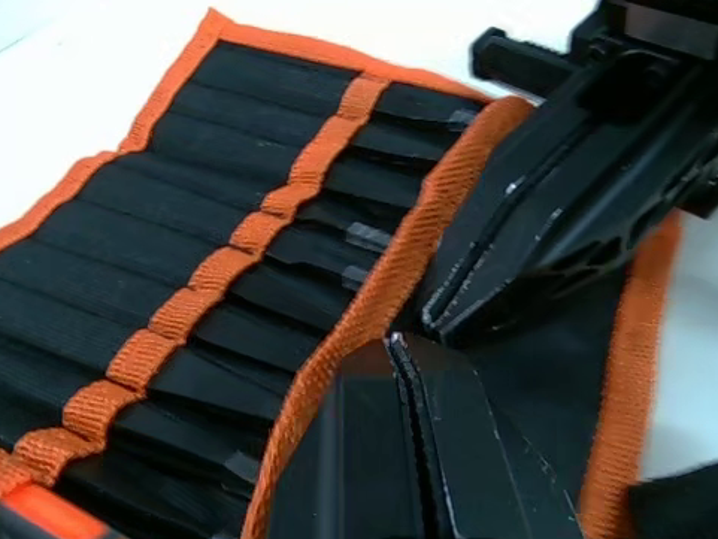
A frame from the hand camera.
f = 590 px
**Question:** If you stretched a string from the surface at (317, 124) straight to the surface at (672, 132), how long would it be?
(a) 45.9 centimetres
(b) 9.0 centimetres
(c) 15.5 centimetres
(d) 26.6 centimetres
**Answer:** (b) 9.0 centimetres

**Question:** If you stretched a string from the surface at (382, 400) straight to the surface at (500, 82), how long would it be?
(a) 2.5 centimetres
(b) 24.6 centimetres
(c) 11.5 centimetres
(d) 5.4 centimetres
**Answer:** (c) 11.5 centimetres

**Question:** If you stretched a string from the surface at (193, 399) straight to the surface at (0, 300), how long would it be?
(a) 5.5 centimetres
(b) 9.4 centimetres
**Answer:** (a) 5.5 centimetres

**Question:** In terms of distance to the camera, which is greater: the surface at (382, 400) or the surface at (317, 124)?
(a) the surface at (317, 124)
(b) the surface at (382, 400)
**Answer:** (a) the surface at (317, 124)

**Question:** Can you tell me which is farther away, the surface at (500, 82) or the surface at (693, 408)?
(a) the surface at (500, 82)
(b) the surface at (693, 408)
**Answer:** (a) the surface at (500, 82)

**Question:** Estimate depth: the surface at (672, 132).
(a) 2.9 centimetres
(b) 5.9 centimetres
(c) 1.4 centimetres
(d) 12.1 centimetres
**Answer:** (d) 12.1 centimetres

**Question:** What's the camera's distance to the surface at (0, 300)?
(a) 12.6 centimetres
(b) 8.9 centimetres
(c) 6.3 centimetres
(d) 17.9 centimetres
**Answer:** (a) 12.6 centimetres

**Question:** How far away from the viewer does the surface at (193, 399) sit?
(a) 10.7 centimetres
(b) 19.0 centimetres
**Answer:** (a) 10.7 centimetres

